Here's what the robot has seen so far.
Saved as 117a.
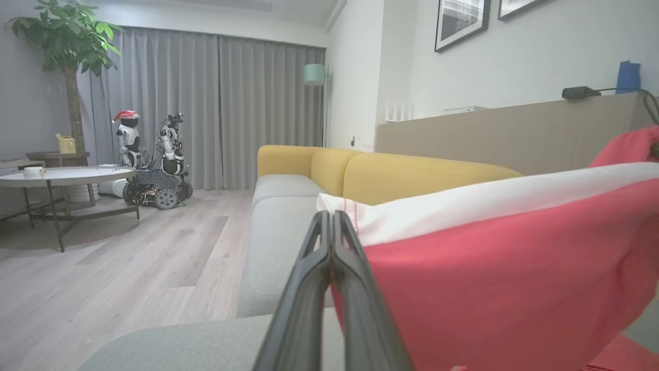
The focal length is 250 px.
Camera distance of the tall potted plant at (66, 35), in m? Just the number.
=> 2.10
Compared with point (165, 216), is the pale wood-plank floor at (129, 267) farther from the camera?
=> No
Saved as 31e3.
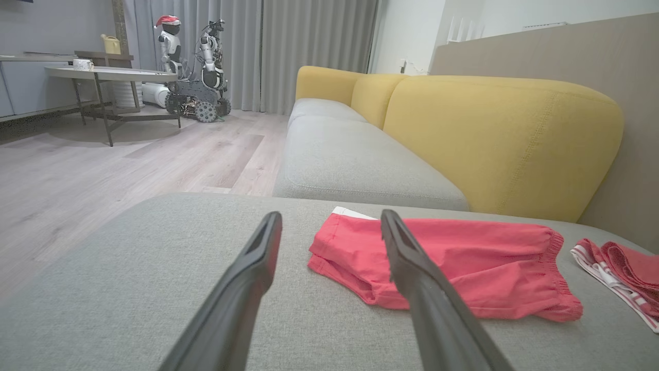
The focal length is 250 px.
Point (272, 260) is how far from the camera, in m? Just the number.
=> 0.09
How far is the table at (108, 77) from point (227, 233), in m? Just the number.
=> 1.80
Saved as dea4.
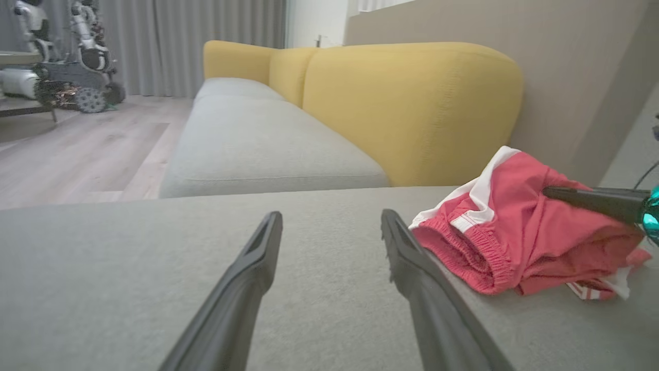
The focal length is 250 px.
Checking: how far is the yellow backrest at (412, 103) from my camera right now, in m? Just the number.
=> 0.66
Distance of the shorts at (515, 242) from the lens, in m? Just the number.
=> 0.25
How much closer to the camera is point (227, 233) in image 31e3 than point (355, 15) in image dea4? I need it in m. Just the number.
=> 1.24
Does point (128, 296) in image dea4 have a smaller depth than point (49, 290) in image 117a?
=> Yes
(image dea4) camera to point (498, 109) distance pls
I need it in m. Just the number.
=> 0.63
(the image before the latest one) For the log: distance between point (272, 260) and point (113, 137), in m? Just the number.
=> 2.27
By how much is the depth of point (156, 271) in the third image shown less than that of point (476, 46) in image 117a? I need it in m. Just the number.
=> 1.08
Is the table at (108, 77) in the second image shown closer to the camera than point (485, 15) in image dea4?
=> No
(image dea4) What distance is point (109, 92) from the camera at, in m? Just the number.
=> 2.19
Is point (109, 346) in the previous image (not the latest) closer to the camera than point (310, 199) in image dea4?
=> Yes
